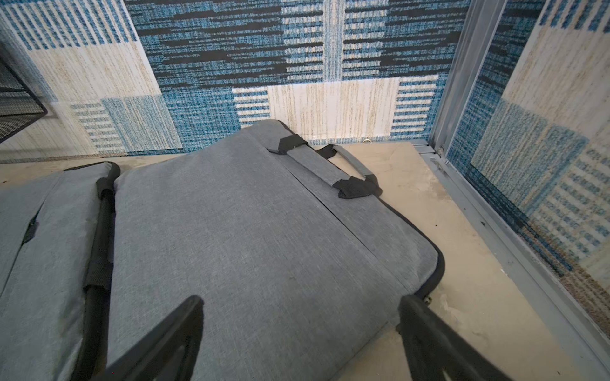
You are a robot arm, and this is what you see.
Operator: How far does the camera sit from the spot at pixel (255,78)? Give it in m. A rough figure will do. Tell me briefly.
Robot: Seen from the camera, the spot at pixel (255,78) lies at a depth of 0.42 m.
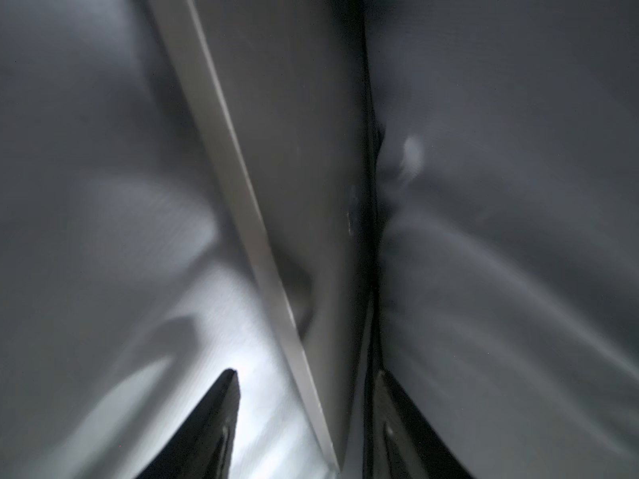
Operator: How far does the camera sit from the spot at pixel (53,230)? Give it in m. A rough figure will do. Tell me briefly.
Robot: Seen from the camera, the spot at pixel (53,230) lies at a depth of 0.07 m.
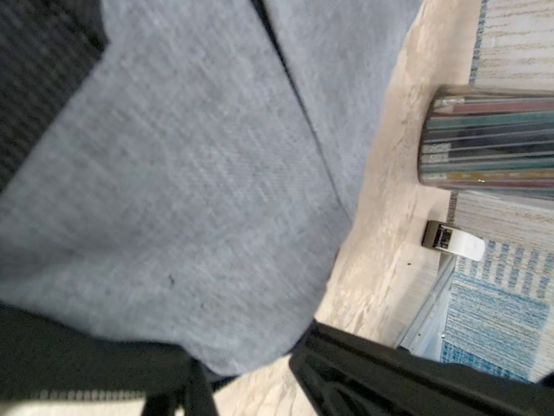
Operator: How far does the camera sit from the spot at pixel (253,176)? Give it in m. A rough figure will do. Tell me briefly.
Robot: Seen from the camera, the spot at pixel (253,176) lies at a depth of 0.09 m.
